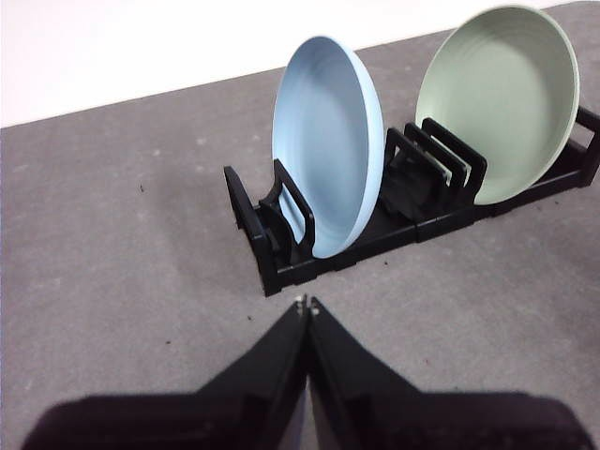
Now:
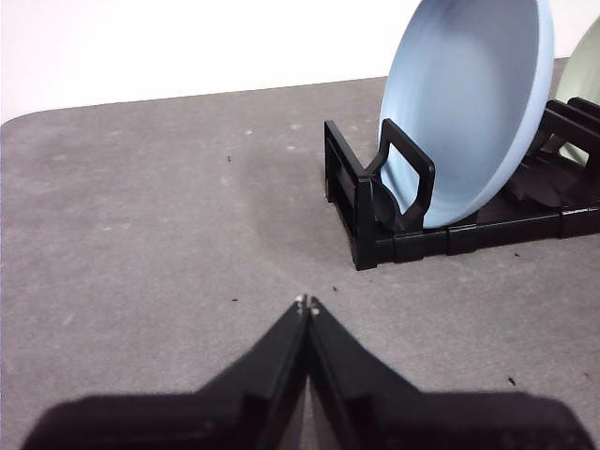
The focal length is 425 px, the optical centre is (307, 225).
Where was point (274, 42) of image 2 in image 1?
[167, 46]
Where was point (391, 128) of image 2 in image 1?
[280, 171]
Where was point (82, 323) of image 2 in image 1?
[43, 386]
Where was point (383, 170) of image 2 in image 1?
[281, 198]
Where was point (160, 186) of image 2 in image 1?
[81, 229]
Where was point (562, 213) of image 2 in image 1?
[417, 225]
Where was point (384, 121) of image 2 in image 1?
[275, 161]
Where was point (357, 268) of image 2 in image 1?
[266, 295]
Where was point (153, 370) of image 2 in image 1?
hidden
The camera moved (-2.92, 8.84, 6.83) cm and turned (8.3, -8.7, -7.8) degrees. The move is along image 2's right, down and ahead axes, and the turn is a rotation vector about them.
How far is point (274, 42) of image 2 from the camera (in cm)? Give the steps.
Match in image 1: (167, 46)
Lens distortion: small
Without the rotation = (167, 46) rotated by (-8.3, 8.7, 7.8) degrees = (260, 108)
Parallax in y = 108 - 42 = 66 px
Pixels from centre = 108 - 225 = -117 px
Depth = (focal length * move down - pixels from centre * move ahead) / parallax = (425 * 8.84 - (-117) * 6.83) / 66 = (3757 - (-799.11)) / 66 = 4556.11 / 66 = 69.0 cm
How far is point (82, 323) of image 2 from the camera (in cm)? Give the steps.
Match in image 1: (43, 386)
Lens distortion: small
Without the rotation = (43, 386) rotated by (-8.3, 8.7, 7.8) degrees = (91, 410)
Parallax in y = 410 - 323 = 87 px
Pixels from centre = 410 - 225 = 185 px
Depth = (focal length * move down - pixels from centre * move ahead) / parallax = (425 * 8.84 - 185 * 6.83) / 87 = (3757 - 1263.55) / 87 = 2493.45 / 87 = 28.7 cm
